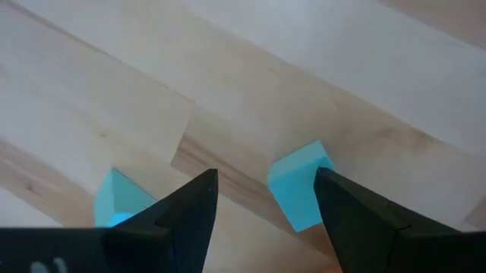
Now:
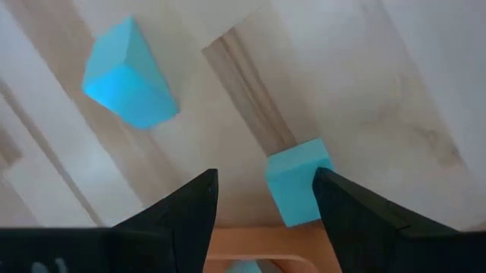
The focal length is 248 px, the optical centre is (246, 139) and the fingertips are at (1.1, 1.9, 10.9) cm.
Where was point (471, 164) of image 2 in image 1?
[455, 141]
